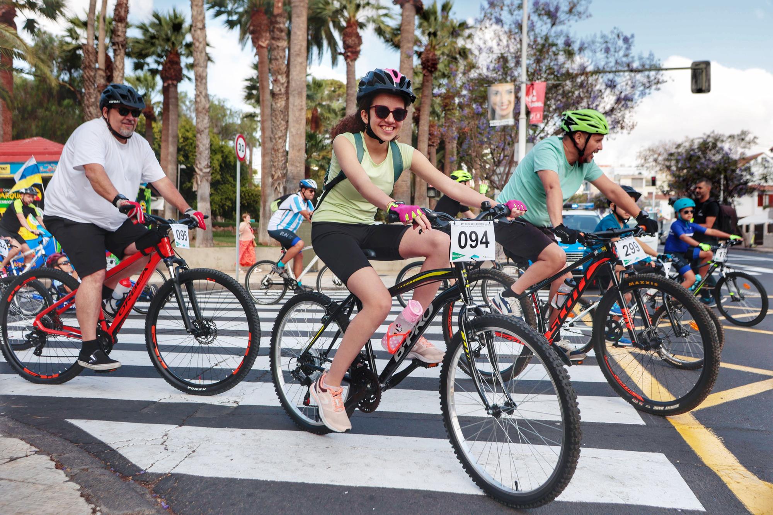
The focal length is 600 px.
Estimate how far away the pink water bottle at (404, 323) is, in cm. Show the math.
Endpoints: (419, 302), (384, 349)
Real span ≈ 29.9 cm
Apparent span = √((419 − 384)² + (349 − 302)²) = 59 px
Depth = focal length × real span / apparent span = 600 × 29.9 / 59 = 304.1 cm
